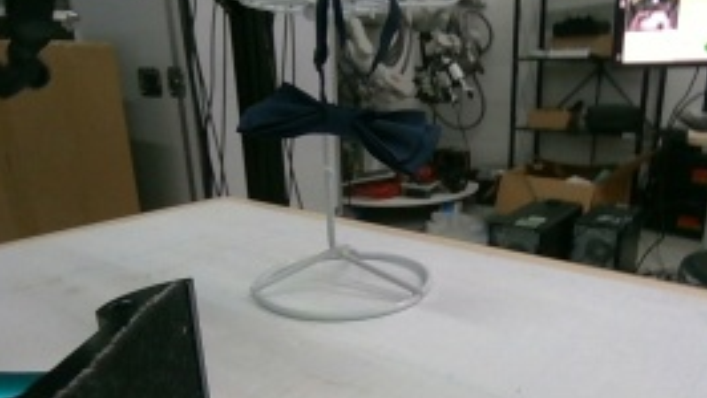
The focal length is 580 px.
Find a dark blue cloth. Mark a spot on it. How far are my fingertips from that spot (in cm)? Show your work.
Where the fingertips would meet: at (458, 311), depth ~ 11.2 cm
Dark blue cloth: at (397, 136), depth ~ 34.2 cm
Forward = object depth - fingertip depth = 34.2 - 11.2 = 23.0 cm
Right of the fingertips ~ -1.8 cm
Down from the fingertips ~ -9.0 cm
Straight-line distance = sqrt(forward**2 + right**2 + down**2) = sqrt(23.0**2 + (-1.8)**2 + (-9.0)**2) = 24.8 cm
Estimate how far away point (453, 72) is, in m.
3.034
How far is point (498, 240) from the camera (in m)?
1.724
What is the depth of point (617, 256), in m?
1.757
